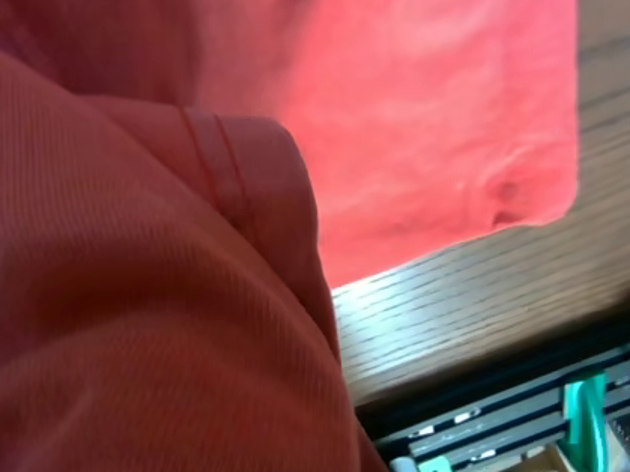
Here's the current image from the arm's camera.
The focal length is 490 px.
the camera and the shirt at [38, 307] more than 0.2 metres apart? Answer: No
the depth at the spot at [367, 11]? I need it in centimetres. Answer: 16.9 centimetres
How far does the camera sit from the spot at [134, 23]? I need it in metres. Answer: 0.155 metres
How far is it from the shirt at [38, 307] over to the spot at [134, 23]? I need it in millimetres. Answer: 112 millimetres
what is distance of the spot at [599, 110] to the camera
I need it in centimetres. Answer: 20.5 centimetres
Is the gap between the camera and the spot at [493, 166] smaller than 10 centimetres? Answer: No
